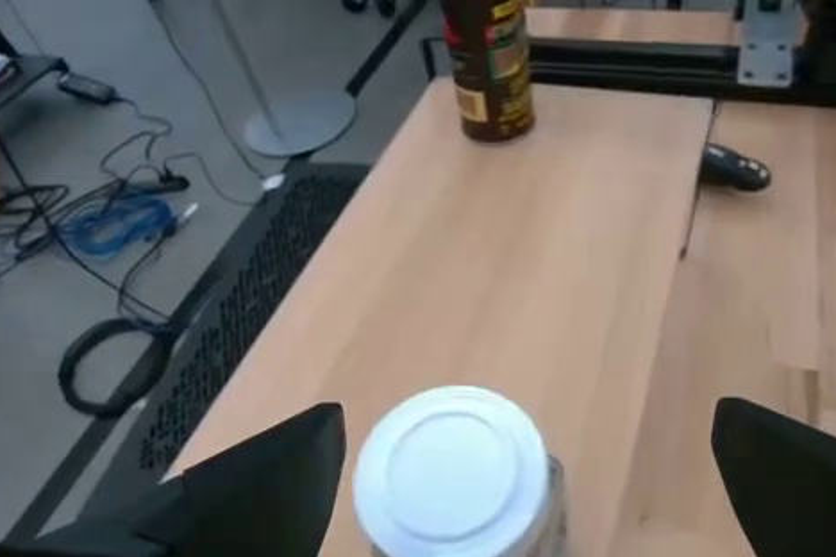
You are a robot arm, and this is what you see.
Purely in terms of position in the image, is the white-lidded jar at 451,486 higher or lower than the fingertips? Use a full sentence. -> The white-lidded jar at 451,486 is lower in the image.
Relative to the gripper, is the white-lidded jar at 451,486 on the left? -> Yes.
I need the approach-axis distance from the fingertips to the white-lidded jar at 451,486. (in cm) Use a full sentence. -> Measured along the approach axis, the fingertips are short of the white-lidded jar at 451,486 by 1.3 centimetres.
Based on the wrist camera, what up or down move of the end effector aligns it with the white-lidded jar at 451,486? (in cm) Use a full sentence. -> In the end effector frame, the vertical misalignment between the approach axis and the white-lidded jar at 451,486 is 2.2 centimetres down.
